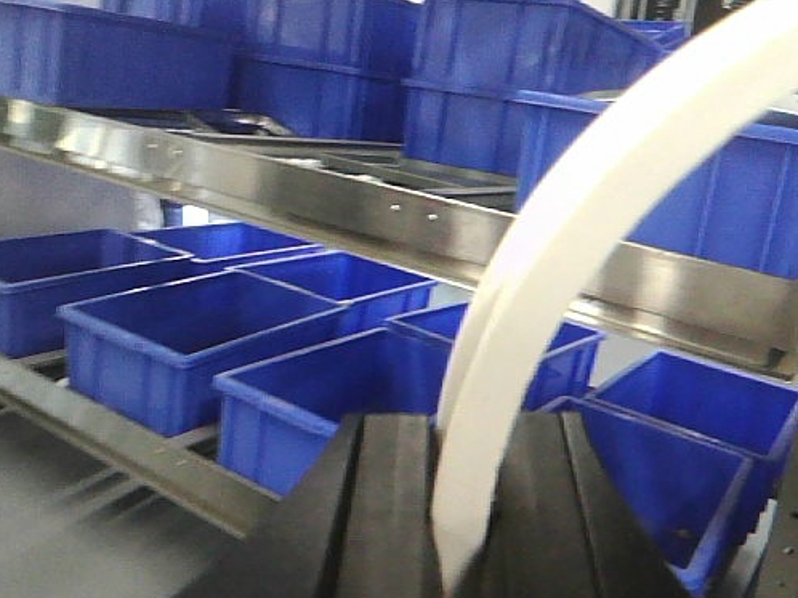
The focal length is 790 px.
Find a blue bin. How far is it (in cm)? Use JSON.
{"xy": [146, 348], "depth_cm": 151.4}
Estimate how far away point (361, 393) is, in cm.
177.1
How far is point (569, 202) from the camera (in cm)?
8.6
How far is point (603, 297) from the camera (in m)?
0.918
